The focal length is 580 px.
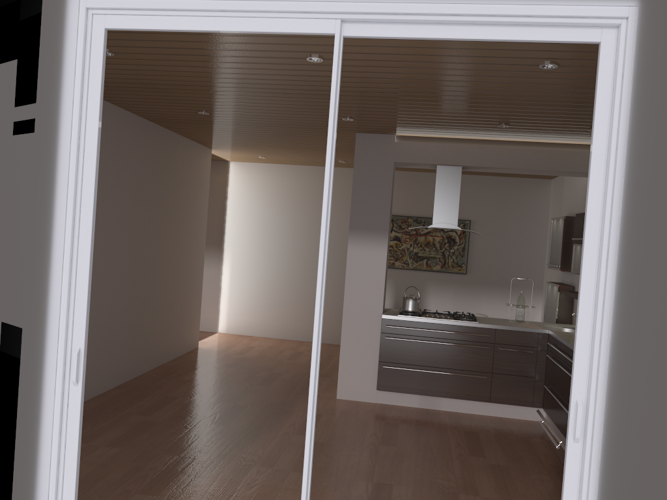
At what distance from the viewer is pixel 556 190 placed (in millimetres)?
8030

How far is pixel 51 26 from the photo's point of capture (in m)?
2.54

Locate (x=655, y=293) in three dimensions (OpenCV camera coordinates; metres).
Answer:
(1.23, 0.17, 2.20)

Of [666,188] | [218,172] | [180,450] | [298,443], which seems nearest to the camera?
[666,188]

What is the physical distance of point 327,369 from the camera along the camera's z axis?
7.13 m

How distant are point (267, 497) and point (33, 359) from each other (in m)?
1.72

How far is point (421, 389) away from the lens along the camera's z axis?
5675 millimetres

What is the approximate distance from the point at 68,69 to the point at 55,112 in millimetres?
197

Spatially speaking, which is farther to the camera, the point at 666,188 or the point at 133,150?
the point at 133,150

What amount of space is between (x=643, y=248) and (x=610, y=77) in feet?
2.23

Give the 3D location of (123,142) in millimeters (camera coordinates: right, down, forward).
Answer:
(-2004, -1028, 5510)

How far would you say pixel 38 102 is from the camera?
2.55 metres

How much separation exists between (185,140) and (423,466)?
4.65 meters

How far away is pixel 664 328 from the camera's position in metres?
2.20

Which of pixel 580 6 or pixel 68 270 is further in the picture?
pixel 68 270

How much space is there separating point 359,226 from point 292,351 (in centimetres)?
293

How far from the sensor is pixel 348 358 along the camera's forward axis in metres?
5.85

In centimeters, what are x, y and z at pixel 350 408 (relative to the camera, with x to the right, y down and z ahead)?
(17, 153, 557)

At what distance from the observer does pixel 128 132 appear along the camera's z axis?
559cm

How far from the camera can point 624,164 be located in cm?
221

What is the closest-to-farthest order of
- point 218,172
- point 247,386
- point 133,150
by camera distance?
point 133,150, point 247,386, point 218,172

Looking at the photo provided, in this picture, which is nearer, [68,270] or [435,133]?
[68,270]

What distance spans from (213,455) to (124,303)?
87.3 inches
